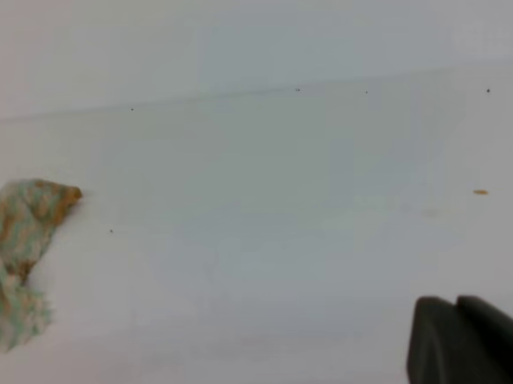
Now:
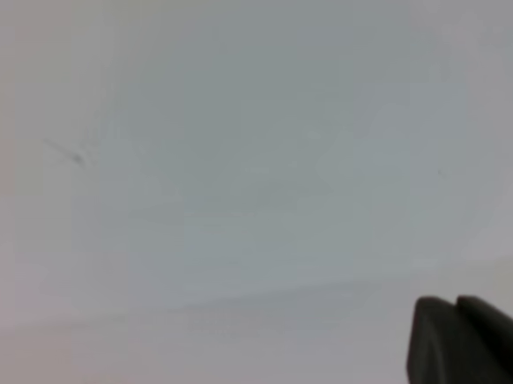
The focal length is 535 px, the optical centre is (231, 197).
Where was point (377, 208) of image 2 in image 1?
out of view
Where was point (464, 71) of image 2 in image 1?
out of view
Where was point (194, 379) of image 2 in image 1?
[150, 171]
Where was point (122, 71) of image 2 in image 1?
out of view
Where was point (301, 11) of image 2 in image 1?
out of view
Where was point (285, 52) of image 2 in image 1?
out of view
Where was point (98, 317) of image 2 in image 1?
[46, 114]
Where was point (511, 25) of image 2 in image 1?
out of view
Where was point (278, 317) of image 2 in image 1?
[238, 114]
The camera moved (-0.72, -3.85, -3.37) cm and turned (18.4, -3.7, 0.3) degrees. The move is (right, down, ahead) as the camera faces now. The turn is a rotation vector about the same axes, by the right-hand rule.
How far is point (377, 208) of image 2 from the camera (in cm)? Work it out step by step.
In image 1: out of view, so can't triangulate
Depth by eye ≈ 61.6 cm
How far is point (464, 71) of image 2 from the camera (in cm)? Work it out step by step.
In image 1: out of view, so can't triangulate
Depth by eye ≈ 56.1 cm
